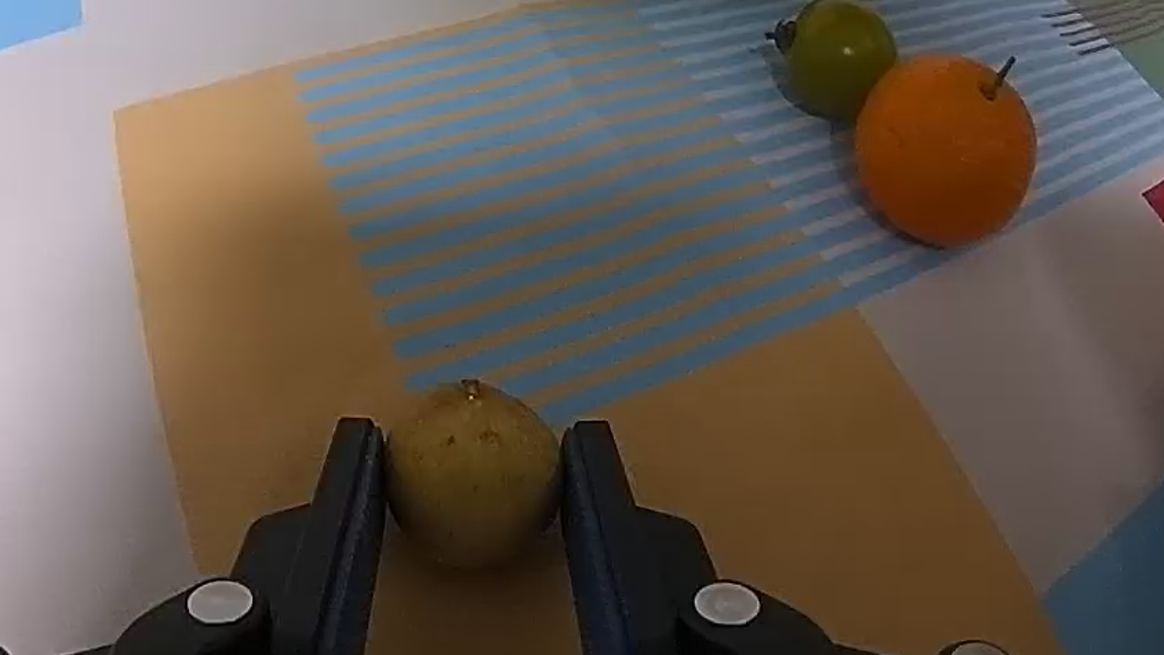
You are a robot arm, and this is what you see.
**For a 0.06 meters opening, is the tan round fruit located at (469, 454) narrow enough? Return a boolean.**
true

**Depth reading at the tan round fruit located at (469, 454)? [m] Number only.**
0.109

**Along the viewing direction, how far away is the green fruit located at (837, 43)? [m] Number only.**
0.173

